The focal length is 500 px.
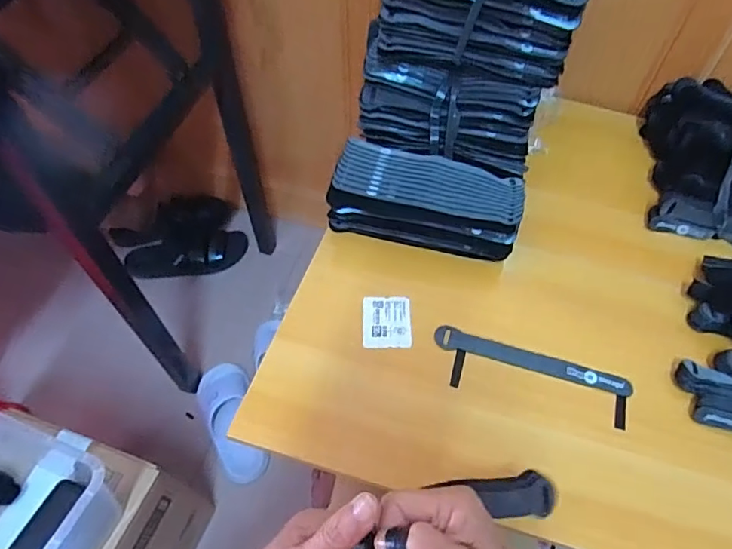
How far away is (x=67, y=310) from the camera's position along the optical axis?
1.092 m

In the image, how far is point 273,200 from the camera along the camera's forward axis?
3.852 feet

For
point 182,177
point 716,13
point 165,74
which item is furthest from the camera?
point 182,177

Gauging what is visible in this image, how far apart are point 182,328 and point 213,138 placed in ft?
1.431

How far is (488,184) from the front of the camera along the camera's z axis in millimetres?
536

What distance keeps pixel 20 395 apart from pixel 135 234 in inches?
15.69

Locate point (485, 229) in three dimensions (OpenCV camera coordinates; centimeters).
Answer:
(12.8, -4.7, 52.2)

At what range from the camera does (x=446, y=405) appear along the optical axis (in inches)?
18.63

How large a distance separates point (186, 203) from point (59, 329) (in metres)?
0.376

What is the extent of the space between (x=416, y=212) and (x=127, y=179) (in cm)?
38.9

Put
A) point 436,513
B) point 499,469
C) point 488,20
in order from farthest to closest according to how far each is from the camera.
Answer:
point 488,20 > point 499,469 > point 436,513

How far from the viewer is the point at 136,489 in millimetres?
635

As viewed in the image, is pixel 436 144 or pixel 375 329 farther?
pixel 436 144

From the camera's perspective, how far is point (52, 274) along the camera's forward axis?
3.620 ft

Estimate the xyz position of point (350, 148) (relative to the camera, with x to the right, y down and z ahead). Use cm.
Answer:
(-1.6, -13.8, 55.0)

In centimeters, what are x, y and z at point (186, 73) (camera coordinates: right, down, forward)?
(-25.2, -28.5, 73.3)

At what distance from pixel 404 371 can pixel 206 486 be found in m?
0.561

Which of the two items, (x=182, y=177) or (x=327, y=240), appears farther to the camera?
(x=182, y=177)

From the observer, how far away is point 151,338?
2.698 ft

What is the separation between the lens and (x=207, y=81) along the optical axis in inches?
31.04

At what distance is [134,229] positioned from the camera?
1.200 meters

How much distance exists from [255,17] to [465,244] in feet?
1.816

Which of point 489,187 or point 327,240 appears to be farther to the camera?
point 327,240
